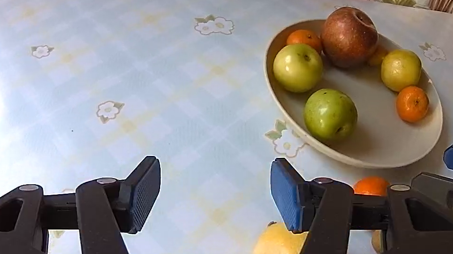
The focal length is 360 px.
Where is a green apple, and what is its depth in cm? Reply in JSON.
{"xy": [297, 65], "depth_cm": 30.7}
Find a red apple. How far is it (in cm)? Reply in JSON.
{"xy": [347, 36], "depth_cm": 33.1}
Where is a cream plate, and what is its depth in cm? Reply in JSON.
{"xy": [381, 142], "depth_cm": 30.2}
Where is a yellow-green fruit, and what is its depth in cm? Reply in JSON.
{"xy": [277, 244], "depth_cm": 19.0}
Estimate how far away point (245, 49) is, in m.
0.38
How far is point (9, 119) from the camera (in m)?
0.28
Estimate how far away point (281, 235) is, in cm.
19.4
